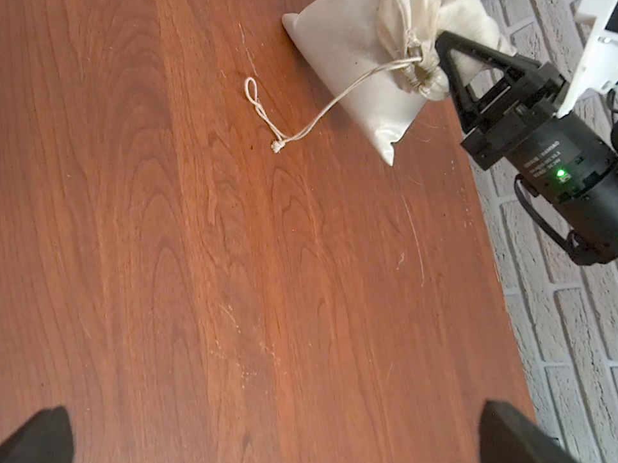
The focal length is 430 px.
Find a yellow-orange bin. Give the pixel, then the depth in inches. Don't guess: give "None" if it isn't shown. None
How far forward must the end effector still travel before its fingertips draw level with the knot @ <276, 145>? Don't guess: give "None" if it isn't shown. Estimated 12.8 inches.
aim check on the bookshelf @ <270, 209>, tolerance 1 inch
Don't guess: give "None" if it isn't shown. None
